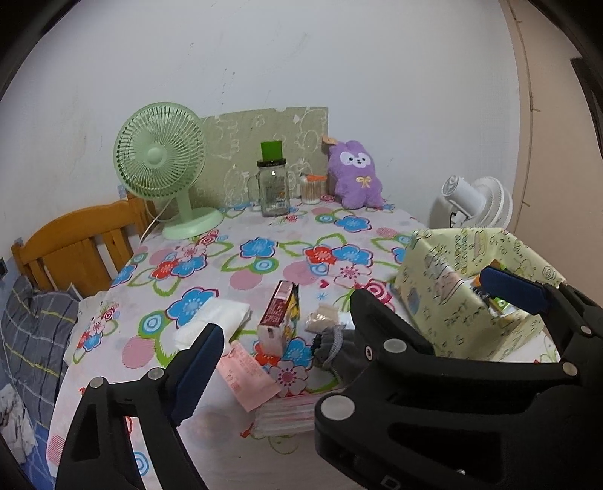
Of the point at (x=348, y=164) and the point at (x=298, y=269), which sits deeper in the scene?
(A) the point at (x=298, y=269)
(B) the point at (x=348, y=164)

(B) the point at (x=348, y=164)

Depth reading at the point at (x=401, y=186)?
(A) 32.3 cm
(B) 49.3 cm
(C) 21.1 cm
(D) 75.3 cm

(D) 75.3 cm

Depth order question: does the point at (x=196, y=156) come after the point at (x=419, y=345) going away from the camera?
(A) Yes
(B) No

(A) Yes

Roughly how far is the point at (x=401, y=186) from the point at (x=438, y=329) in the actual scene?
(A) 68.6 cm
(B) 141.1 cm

(A) 68.6 cm

